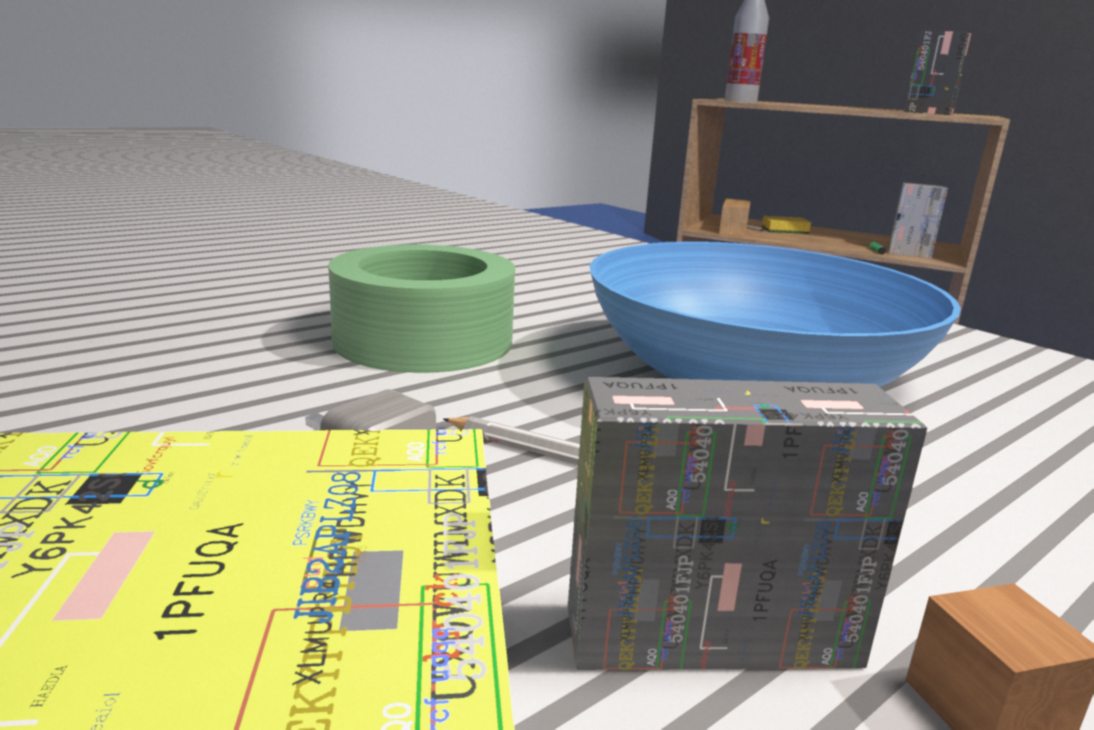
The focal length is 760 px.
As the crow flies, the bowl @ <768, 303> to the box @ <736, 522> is 0.323 metres.
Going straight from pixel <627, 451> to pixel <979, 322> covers 3.072 metres.
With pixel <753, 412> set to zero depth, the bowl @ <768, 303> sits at 0.302 metres.
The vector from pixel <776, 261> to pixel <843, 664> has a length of 0.328 metres.
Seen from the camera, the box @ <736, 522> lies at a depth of 0.201 metres.
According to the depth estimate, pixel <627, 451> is 0.191 metres from the camera.
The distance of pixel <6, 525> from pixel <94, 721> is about 0.088 metres.
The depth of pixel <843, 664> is 0.221 metres.
